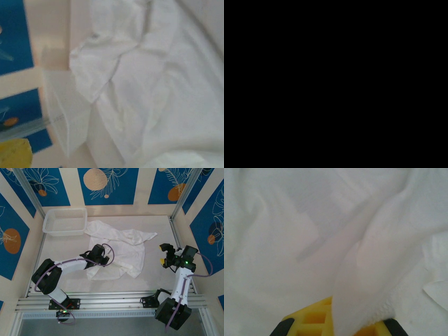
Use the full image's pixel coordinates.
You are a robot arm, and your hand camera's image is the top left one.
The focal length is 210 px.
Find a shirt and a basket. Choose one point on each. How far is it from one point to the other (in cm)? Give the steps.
Shirt: at (159, 84), depth ≈ 35.6 cm
Basket: at (60, 106), depth ≈ 66.3 cm
Offset in the image plane ≈ 27.6 cm
Depth offset = 66.3 - 35.6 = 30.7 cm
Straight-line distance = sqrt(offset in the image plane^2 + depth offset^2) = sqrt(27.6^2 + 30.7^2) = 41.3 cm
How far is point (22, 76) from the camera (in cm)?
75.1
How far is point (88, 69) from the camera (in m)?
0.578
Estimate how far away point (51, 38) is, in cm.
69.1
